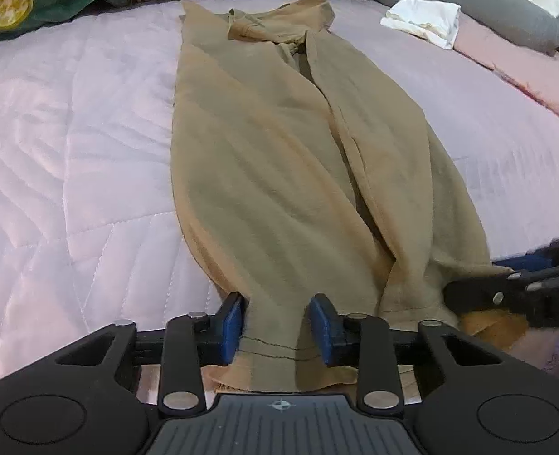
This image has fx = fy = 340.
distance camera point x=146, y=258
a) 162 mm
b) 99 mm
a) 162 mm
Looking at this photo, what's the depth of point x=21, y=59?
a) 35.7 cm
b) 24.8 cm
a) 35.7 cm
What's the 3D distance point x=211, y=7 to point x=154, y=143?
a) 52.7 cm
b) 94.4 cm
a) 52.7 cm
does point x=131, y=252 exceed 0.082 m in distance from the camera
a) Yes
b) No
a) Yes
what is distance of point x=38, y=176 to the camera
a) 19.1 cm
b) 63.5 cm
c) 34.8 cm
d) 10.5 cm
a) 19.1 cm
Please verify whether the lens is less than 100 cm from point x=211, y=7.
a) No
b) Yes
b) Yes
